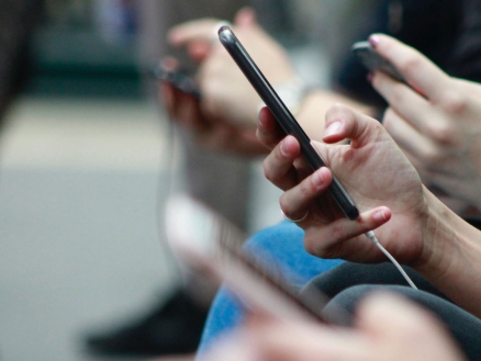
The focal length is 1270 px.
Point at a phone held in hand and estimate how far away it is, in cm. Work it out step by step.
Pixel: (282, 115)
Edge pixels: (221, 27), (355, 218)
Apparent size = √((355 − 221)² + (218 − 27)²) = 233 px
Actual size ≈ 14.8 cm
Depth = focal length × actual size ÷ apparent size = 1270 × 14.8 ÷ 233 = 80.7 cm
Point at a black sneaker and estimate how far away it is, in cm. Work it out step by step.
Pixel: (156, 331)
Edge pixels: (91, 351), (207, 315)
Apparent size = √((207 − 91)² + (351 − 315)²) = 121 px
Actual size ≈ 19.7 cm
Depth = focal length × actual size ÷ apparent size = 1270 × 19.7 ÷ 121 = 206.8 cm
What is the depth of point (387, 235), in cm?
83.7
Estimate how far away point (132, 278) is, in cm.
237.9
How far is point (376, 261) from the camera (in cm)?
85.6
